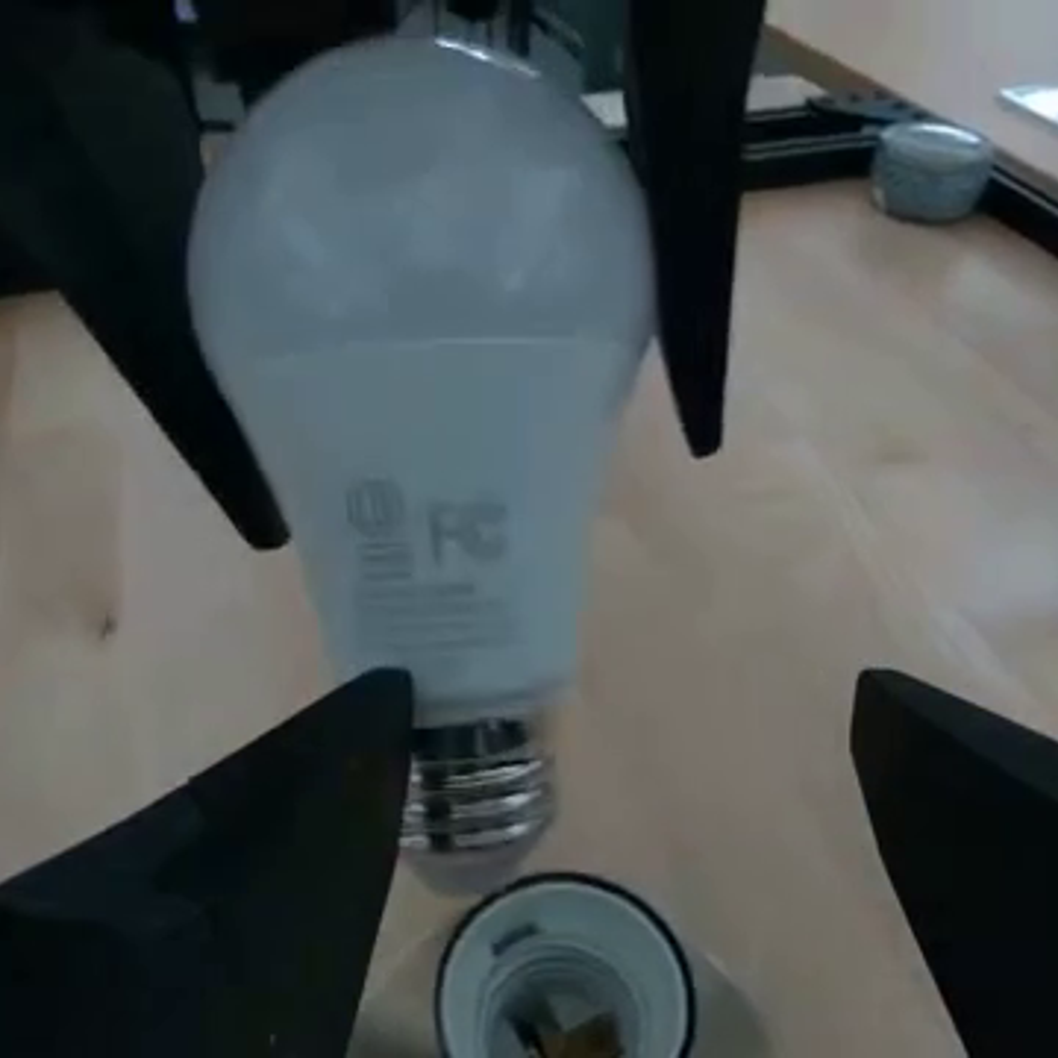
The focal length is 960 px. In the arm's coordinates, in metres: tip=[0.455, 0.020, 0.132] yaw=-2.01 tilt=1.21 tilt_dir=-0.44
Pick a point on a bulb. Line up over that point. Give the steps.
Bulb: pixel (421, 260)
Going straight down, the gripper lands: below the image
Error right in the image ~ -0.022 m
Error up in the image ~ 0.025 m
Image right, in the arm's axes = (cos(yaw), sin(yaw)) = (cos(-2.01), sin(-2.01)) = (-0.425, -0.905)
Image up, in the arm's axes = (-sin(yaw), cos(yaw)) = (0.905, -0.425)
Move = error right * image right + error up * image up = -0.022 * (-0.425, -0.905) + 0.025 * (0.905, -0.425) = (0.032, 0.009) m
Target = tip + move = (0.455, 0.020) + (0.032, 0.009) = (0.487, 0.029) m
Distance to move = sqrt(0.032**2 + 0.009**2) = 0.033 m
Lined up to begin with (within 0.02 m)? 0.033 >= 0.02, so no
